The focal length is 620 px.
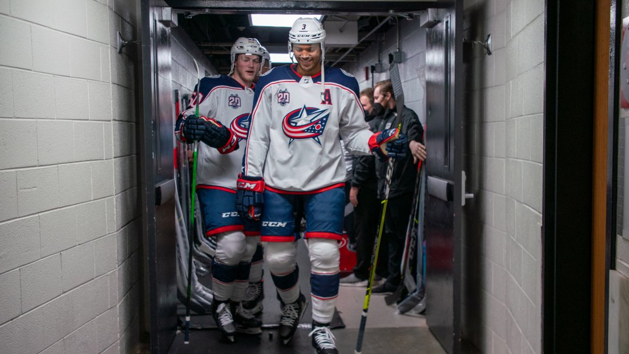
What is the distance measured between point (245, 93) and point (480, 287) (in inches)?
67.7

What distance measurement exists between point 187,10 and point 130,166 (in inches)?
35.5

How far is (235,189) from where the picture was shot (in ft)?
11.8

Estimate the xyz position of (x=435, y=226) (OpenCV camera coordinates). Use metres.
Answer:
(0.67, 0.28, 3.42)

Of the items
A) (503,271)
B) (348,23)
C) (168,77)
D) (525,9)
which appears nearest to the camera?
(525,9)

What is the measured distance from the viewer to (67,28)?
2.42 meters

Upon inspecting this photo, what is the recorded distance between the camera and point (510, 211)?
2630 millimetres

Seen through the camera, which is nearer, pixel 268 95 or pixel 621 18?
pixel 621 18

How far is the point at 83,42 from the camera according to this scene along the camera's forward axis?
2575 millimetres

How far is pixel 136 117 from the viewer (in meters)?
3.42

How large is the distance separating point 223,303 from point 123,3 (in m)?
1.70

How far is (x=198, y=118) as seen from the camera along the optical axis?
3293 millimetres

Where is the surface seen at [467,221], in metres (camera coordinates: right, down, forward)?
(0.85, 0.25, 3.43)

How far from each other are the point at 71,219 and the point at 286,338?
4.67 feet

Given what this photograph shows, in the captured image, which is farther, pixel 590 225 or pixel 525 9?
pixel 525 9

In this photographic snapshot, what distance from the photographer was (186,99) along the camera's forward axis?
5711 millimetres

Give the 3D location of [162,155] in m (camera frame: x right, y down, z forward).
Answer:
(-0.79, -0.11, 3.23)

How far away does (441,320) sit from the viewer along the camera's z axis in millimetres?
3298

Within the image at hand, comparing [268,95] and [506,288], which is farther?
[268,95]

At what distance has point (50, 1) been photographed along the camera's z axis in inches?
89.3

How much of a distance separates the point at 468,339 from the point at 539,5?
6.39 ft

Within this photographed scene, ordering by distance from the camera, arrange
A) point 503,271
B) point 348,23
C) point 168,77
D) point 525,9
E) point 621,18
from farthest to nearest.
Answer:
point 348,23
point 168,77
point 503,271
point 525,9
point 621,18

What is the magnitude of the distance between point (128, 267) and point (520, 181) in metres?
1.96
